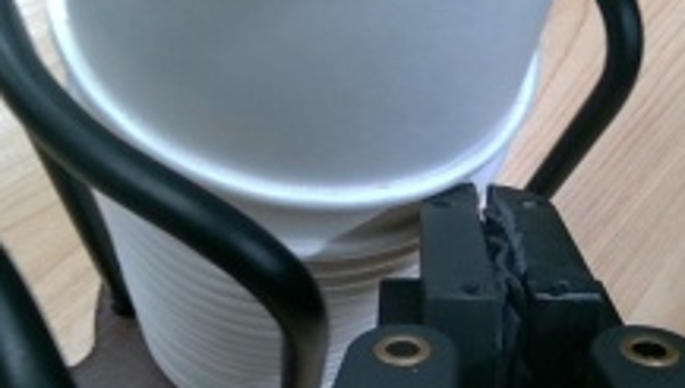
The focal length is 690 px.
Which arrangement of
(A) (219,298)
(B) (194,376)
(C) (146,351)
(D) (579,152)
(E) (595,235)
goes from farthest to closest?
(E) (595,235)
(C) (146,351)
(B) (194,376)
(D) (579,152)
(A) (219,298)

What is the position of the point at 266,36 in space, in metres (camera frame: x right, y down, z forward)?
(-0.008, -0.018, 0.079)

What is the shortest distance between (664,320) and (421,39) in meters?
0.19

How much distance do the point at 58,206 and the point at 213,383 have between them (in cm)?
9.2

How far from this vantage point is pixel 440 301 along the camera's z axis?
0.07 meters

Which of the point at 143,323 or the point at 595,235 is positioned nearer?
the point at 143,323

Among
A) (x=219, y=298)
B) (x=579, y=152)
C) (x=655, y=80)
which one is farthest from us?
(x=655, y=80)

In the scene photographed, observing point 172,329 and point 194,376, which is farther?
point 194,376

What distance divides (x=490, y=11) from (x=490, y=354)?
41 millimetres

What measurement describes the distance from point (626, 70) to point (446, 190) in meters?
0.05

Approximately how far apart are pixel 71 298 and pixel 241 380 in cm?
7.6

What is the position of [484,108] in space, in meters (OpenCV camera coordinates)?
(0.018, -0.011, 0.088)

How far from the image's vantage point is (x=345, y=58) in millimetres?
81

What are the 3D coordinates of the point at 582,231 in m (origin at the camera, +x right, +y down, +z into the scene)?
(0.087, 0.014, 0.240)

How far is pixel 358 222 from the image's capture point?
0.297ft

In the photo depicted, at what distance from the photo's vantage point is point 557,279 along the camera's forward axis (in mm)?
77

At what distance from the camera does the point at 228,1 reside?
77mm

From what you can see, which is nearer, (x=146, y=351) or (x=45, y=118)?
(x=45, y=118)

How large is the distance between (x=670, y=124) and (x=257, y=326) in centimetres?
22.5

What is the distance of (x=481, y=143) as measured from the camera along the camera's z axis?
0.09 metres

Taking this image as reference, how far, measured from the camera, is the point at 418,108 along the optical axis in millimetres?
88

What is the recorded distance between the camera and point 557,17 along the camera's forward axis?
0.30m

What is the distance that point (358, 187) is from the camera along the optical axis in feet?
0.28
